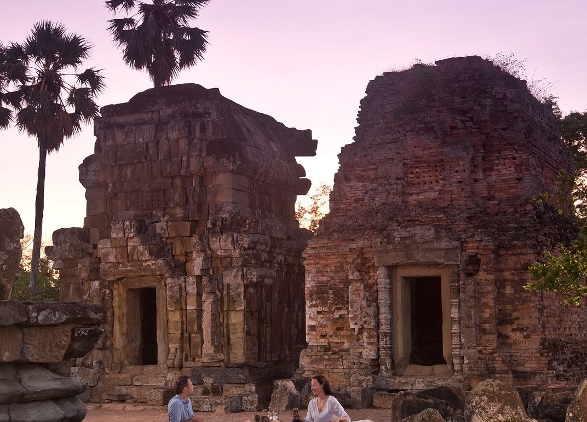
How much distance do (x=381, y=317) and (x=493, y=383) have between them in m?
7.34

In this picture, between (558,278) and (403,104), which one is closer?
(558,278)

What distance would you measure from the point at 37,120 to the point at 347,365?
50.7 ft

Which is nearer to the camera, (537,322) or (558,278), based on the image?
(558,278)

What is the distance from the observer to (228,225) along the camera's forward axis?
17261mm

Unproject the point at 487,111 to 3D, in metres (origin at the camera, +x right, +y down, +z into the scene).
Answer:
(3.82, -1.97, 15.89)

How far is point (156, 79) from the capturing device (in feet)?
83.7

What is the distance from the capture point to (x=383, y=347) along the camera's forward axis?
15.4 meters

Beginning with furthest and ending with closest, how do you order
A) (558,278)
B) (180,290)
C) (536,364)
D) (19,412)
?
(180,290) → (536,364) → (558,278) → (19,412)

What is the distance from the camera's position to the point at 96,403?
17.6 metres

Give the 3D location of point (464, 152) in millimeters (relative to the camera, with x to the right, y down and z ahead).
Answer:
(3321, -1141, 15701)

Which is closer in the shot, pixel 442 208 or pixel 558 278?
pixel 558 278

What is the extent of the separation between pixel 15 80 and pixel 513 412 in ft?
78.2

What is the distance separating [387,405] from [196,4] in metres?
15.7

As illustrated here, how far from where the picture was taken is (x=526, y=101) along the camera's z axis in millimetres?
16249

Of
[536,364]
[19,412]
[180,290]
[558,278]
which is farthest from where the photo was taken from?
[180,290]

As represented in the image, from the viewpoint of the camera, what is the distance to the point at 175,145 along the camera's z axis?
18112 mm

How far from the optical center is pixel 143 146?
18479 millimetres

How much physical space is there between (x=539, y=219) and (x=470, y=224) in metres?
1.28

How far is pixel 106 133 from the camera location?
1903 centimetres

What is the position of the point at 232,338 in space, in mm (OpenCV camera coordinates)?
(-1275, 2669, 17097)

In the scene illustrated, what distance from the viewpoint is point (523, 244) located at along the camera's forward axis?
48.0 ft

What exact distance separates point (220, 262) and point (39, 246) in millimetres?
11136
